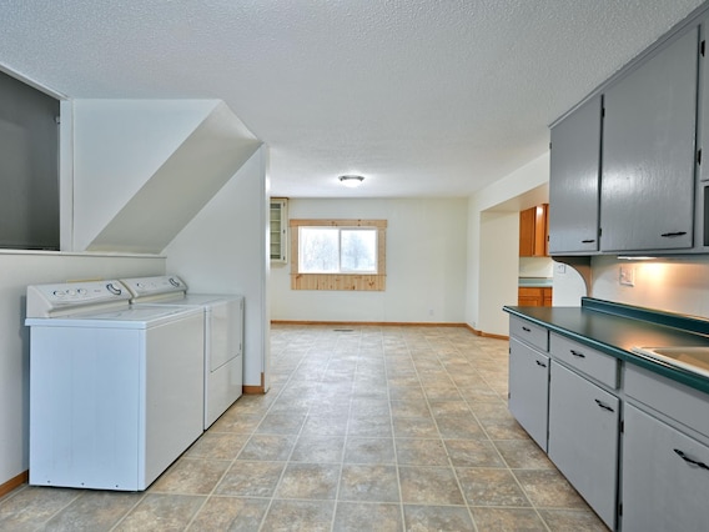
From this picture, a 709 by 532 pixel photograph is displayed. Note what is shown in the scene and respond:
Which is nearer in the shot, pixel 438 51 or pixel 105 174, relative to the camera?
pixel 438 51

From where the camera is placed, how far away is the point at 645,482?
4.37 ft

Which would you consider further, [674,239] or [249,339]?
[249,339]

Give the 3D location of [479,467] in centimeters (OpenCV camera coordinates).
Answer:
(76, 122, 209)

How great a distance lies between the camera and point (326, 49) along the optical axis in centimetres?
173

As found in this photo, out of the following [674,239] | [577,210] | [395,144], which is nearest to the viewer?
[674,239]

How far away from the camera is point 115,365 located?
1843mm

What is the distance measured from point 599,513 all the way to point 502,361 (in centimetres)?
272

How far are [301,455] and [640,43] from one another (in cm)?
292

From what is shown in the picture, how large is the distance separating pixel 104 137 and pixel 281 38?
1.62 m

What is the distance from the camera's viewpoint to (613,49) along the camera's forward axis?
172cm

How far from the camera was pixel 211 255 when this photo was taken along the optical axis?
323 centimetres

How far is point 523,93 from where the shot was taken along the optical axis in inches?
85.1

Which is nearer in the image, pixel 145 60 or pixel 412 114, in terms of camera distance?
pixel 145 60

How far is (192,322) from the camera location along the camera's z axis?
2.33 metres

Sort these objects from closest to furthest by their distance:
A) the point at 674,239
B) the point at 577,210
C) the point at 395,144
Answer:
the point at 674,239 < the point at 577,210 < the point at 395,144

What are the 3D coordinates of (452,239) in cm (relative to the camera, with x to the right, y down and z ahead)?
(176, -48, 622)

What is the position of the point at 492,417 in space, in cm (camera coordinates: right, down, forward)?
(110, 121, 275)

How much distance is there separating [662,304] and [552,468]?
118 cm

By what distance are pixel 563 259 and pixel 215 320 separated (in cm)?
272

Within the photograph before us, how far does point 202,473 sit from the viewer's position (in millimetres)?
2025

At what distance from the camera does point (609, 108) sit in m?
1.99

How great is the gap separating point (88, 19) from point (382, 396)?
3.17 meters
